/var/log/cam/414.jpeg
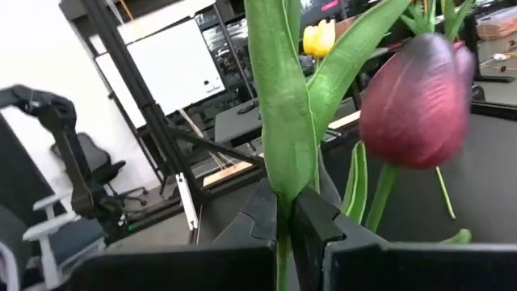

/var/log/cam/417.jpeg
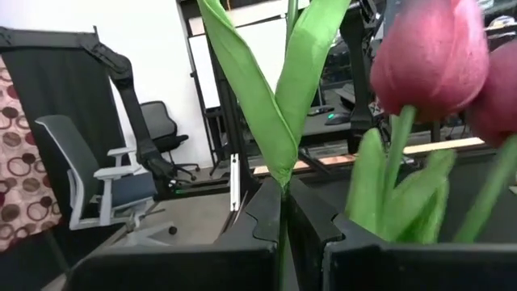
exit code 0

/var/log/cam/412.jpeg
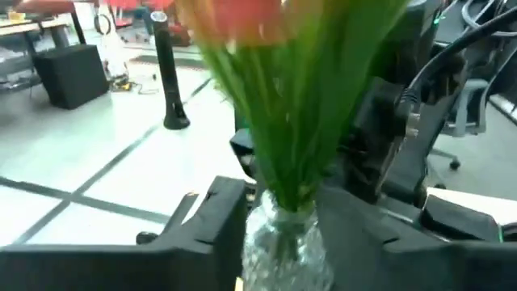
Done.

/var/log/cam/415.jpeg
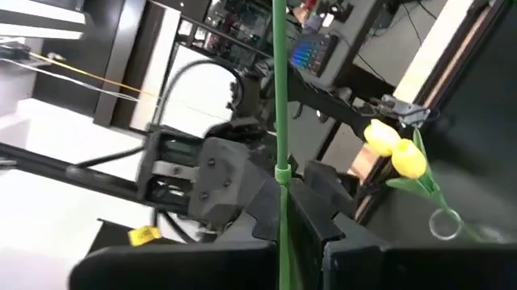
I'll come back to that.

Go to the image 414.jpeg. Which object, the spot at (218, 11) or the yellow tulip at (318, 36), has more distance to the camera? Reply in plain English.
The spot at (218, 11) is the farther one.
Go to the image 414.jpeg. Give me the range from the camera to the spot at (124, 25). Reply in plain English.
Roughly 3.13 metres from the viewpoint.
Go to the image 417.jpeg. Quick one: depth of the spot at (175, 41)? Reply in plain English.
Around 3.33 metres.
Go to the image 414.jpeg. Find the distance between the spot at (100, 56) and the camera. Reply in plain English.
That's 2.95 metres.
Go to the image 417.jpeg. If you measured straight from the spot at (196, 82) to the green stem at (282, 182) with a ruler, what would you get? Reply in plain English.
3.48 metres
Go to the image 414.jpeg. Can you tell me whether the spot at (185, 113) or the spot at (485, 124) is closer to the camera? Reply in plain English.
The spot at (485, 124), I think.
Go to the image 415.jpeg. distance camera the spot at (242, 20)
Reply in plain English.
It's roughly 3.31 metres from the lens.
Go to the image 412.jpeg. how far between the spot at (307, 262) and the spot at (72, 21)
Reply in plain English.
3.97 metres
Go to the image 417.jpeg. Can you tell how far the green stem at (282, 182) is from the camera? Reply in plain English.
Approximately 0.10 metres.
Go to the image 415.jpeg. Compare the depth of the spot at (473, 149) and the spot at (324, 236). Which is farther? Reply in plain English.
The spot at (473, 149), I'd say.
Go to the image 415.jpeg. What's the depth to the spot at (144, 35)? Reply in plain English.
It's about 3.09 metres away.
